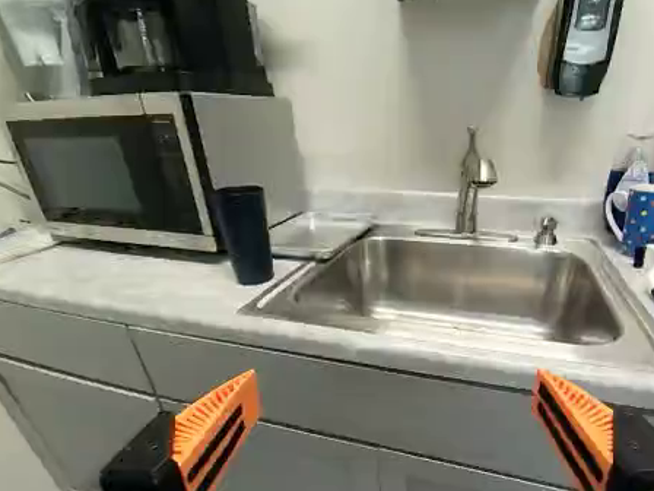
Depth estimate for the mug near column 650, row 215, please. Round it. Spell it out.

Sixty centimetres

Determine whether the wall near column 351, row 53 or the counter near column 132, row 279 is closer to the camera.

The counter

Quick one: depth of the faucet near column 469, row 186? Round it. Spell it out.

Seventy-eight centimetres

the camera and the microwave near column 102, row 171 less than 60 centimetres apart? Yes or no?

No

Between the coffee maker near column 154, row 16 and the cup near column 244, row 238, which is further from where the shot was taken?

The coffee maker

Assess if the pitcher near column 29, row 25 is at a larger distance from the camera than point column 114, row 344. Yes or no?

Yes

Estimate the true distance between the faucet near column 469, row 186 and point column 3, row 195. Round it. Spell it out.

One hundred thirteen centimetres

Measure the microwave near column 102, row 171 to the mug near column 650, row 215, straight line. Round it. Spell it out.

One hundred eleven centimetres

